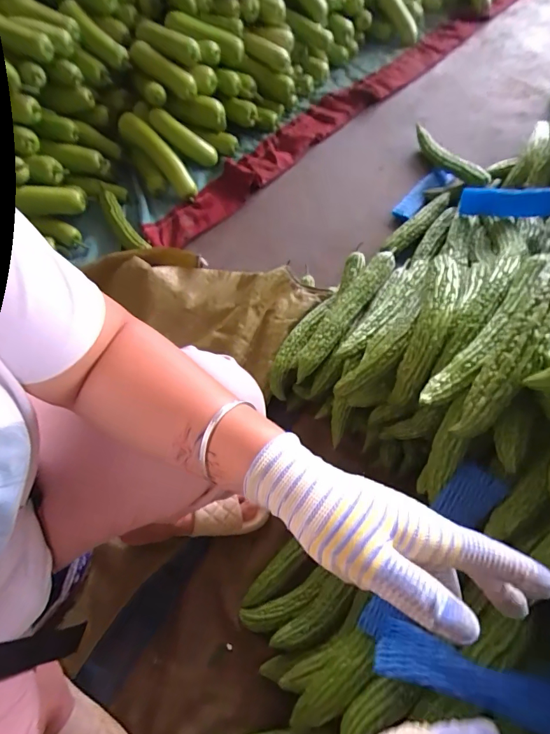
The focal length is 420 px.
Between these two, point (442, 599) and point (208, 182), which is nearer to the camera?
point (442, 599)

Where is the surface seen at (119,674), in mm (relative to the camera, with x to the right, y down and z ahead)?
(-235, 463, 629)

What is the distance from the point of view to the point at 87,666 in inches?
24.85

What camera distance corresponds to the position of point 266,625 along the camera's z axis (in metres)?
0.621

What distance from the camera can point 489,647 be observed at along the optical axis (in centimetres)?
44.6

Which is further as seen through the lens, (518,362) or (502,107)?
(502,107)

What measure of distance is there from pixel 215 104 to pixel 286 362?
2.555 feet

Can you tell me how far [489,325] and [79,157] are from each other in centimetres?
103.3

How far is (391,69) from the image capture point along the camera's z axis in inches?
52.87

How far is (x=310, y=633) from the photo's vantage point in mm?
587

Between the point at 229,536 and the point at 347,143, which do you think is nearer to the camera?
the point at 229,536

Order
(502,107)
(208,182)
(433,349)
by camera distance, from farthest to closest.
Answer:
(502,107), (208,182), (433,349)

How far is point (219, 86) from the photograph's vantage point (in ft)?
3.750

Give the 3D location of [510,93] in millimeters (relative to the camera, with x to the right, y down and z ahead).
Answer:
(725, -842, 1284)

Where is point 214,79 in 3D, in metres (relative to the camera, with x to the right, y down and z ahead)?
(-0.159, -0.749, 1.089)

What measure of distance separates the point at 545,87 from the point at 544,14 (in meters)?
0.419

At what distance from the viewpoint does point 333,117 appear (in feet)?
4.031

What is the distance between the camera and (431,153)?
3.714 ft

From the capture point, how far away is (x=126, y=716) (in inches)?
23.43

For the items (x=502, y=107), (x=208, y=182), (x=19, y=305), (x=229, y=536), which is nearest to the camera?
(x=19, y=305)

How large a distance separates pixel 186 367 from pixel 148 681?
22.35 inches

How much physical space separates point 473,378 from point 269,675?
0.498 m

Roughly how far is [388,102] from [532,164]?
1.738 feet
